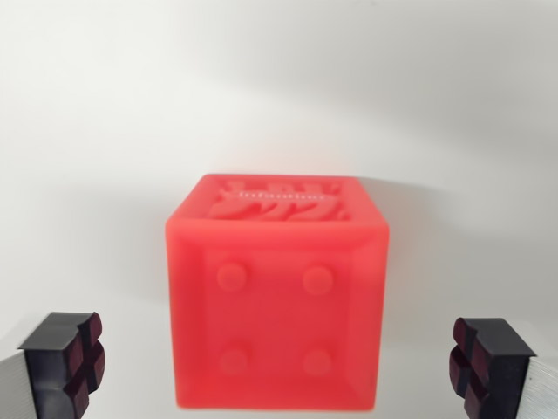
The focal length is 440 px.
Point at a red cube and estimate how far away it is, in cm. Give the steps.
Location: (277, 257)
Edges: (170, 290), (382, 294)
Size in pixels = sqrt((382 - 170)^2 + (294 - 290)^2) = 212 px
Real size ≈ 5.3 cm
Distance from the camera = focal length * real size / size in pixels = 440 * 5.3 / 212 = 11.0 cm
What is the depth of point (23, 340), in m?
0.092
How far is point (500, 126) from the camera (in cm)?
14.9
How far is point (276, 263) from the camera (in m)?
0.109
